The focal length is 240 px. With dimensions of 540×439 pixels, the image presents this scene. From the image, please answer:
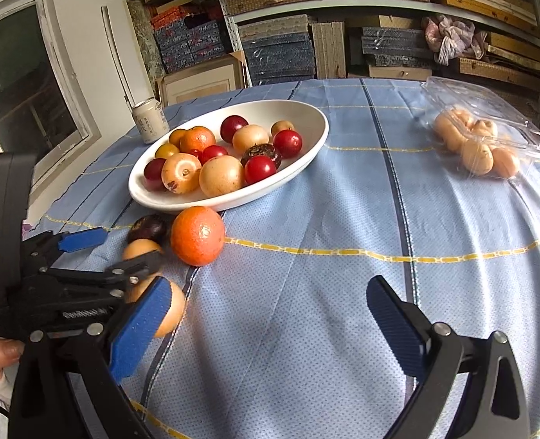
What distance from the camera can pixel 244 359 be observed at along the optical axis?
13.0cm

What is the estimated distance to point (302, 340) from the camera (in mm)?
133

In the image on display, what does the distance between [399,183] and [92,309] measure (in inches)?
10.67

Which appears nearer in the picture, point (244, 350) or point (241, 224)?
point (244, 350)

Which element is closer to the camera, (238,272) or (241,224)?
(238,272)

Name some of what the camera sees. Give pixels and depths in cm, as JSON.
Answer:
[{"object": "round table", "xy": [350, 208], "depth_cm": 20.1}, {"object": "orange", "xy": [198, 239], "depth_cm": 16.7}]

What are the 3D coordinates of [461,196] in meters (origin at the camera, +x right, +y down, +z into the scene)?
(0.190, -0.021, 0.181)

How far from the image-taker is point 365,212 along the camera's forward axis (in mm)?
196

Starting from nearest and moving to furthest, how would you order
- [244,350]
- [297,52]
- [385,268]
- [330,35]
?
[244,350]
[385,268]
[330,35]
[297,52]

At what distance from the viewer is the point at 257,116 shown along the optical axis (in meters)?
0.359

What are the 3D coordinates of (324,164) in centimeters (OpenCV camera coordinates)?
(6.0, -6.0, 25.5)

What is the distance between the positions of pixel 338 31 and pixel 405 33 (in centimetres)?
36.3

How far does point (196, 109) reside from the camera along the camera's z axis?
0.560 metres

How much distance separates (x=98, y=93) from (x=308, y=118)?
1.428m

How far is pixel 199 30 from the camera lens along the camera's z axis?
112.9 centimetres

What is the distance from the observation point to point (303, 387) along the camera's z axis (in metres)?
0.111

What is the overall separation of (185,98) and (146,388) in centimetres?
156.8

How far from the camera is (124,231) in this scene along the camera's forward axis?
0.239 metres
